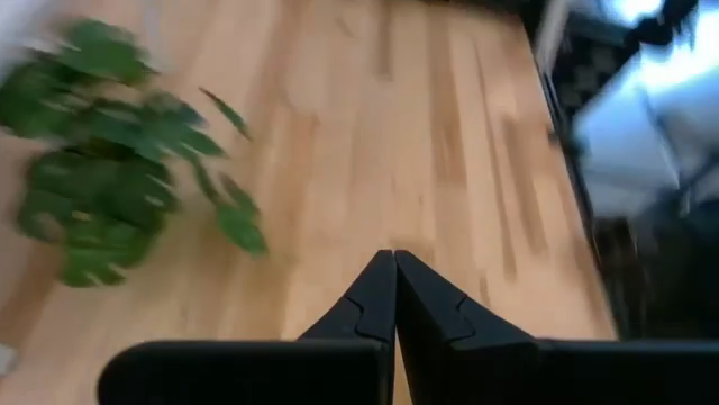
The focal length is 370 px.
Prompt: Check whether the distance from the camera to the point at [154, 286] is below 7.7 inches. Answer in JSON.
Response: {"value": false}

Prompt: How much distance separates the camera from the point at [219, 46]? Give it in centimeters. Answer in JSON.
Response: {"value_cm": 46.5}

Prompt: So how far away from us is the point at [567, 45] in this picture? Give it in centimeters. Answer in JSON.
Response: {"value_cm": 68.0}

